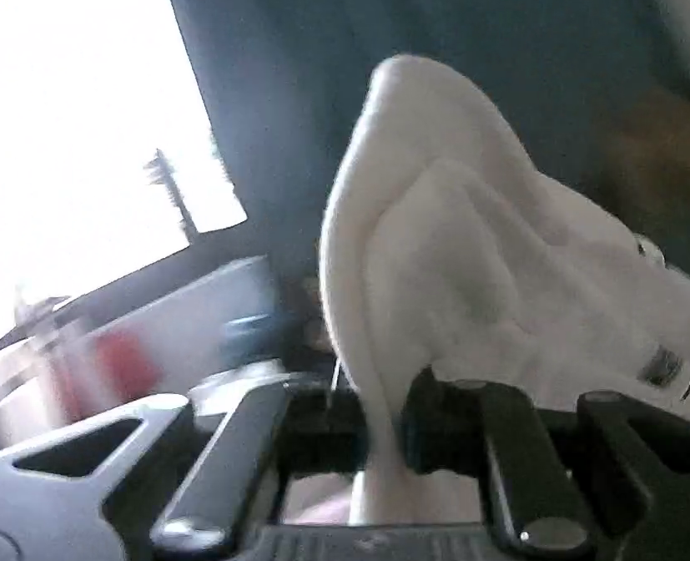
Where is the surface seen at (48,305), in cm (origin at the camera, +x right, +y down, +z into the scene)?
(-69.6, 7.1, 135.1)

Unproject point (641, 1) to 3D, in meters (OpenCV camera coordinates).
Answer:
(0.911, -0.845, 1.622)

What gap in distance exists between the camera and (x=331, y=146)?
158.7 cm

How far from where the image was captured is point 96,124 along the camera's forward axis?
1.796m

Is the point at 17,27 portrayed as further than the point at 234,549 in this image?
Yes

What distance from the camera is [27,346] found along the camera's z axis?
1172mm

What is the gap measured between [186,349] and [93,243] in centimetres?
47.2

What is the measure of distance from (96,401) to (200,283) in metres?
0.479

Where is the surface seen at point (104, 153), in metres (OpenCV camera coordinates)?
(-0.751, -0.380, 1.808)

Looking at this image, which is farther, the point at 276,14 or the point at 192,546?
the point at 276,14

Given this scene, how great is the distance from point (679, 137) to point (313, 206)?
3.141 ft

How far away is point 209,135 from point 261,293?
45.5 centimetres

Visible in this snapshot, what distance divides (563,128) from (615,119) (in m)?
0.175

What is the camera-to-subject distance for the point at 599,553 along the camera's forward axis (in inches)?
2.18

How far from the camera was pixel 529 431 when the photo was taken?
8.2 centimetres

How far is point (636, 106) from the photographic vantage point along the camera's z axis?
165.3 cm

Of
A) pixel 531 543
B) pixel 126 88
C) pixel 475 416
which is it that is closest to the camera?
pixel 531 543

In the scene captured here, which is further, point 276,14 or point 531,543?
point 276,14

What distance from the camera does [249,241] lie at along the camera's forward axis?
180.3 centimetres

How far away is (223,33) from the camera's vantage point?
1526mm

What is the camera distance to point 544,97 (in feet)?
5.376

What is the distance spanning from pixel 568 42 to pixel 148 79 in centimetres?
127.4

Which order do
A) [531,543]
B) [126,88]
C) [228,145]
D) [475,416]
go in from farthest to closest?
[126,88]
[228,145]
[475,416]
[531,543]
